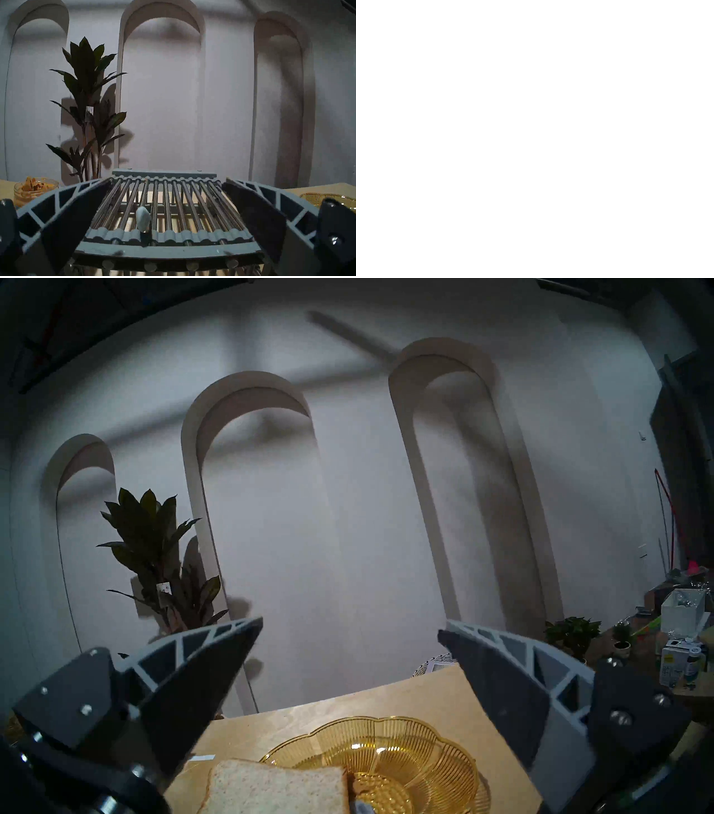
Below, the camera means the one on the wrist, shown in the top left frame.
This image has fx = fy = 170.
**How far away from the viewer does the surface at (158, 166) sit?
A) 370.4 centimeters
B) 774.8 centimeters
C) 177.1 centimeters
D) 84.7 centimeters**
C

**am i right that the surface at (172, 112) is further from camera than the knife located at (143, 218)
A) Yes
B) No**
A

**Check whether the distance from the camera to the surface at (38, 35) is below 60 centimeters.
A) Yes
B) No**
B

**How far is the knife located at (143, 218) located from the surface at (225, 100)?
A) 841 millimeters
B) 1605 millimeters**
B

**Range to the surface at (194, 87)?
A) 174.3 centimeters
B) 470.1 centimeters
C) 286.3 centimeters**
A

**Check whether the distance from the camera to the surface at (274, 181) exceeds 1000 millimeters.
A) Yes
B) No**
A

